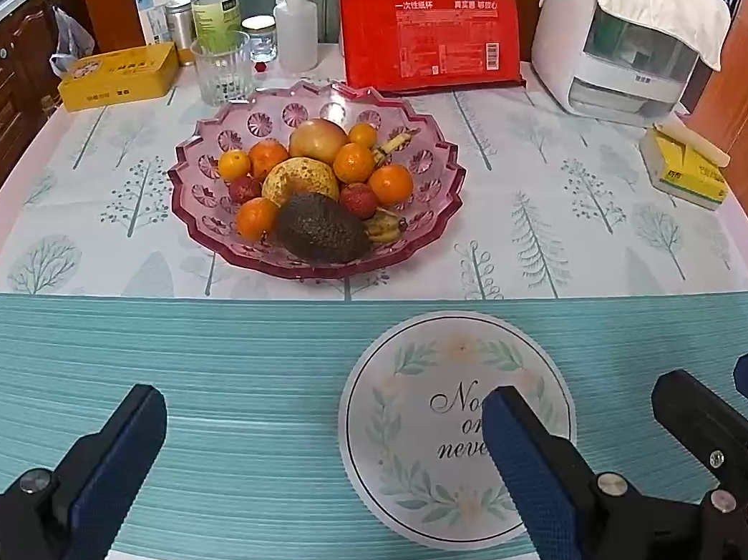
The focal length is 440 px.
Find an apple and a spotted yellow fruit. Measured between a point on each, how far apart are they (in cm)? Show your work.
Apple: at (318, 139), depth: about 42.1 cm
Spotted yellow fruit: at (299, 181), depth: about 39.4 cm
Difference in the image plane: about 5.2 cm
Depth difference = 42.1 - 39.4 = 2.7 cm
Straight-line distance = sqrt(difference in the image plane^2 + depth difference^2) = sqrt(5.2^2 + 2.7^2) = 5.9 cm
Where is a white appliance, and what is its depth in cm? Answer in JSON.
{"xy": [622, 31], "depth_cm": 44.3}
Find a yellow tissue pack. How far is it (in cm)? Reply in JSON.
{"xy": [686, 164], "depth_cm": 44.6}
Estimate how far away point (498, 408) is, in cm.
10.2
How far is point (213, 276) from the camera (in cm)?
41.0
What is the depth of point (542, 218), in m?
0.452
